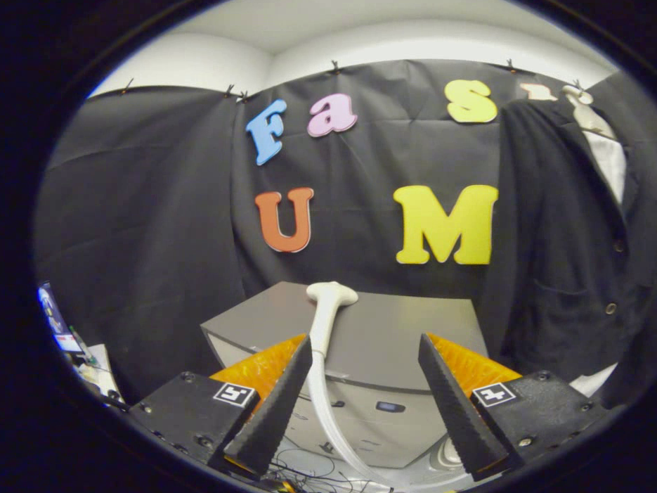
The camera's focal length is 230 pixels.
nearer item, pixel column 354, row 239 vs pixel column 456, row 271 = pixel column 456, row 271
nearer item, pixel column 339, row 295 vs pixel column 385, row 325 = pixel column 385, row 325
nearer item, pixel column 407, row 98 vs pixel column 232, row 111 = pixel column 407, row 98
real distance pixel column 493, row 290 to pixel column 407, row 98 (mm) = 812
